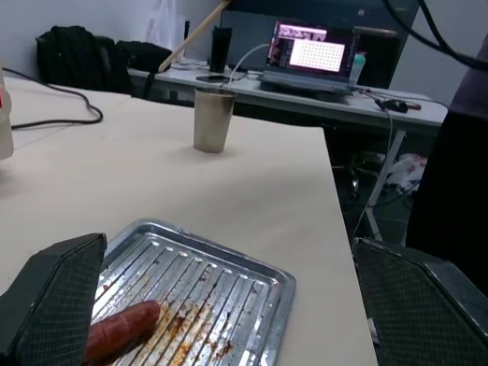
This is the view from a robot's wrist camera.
[request] gripper aperture needed for the dull silver metal cup located at 214,103?
a) 0.4 inches
b) 4.2 inches
c) 2.0 inches
d) 0.9 inches
[reply] c) 2.0 inches
[request] What's the length of the vector from the sausage located at 109,335 to the dull silver metal cup located at 214,103?
a) 15.5 inches
b) 24.1 inches
[reply] a) 15.5 inches
[request] What is the distance between the camera and the sausage located at 109,335?
a) 69.8 inches
b) 7.9 inches
c) 16.4 inches
d) 33.8 inches
[reply] b) 7.9 inches
[request] Figure out the length of the dull silver metal cup located at 214,103.
a) 2.4 inches
b) 3.5 inches
[reply] b) 3.5 inches
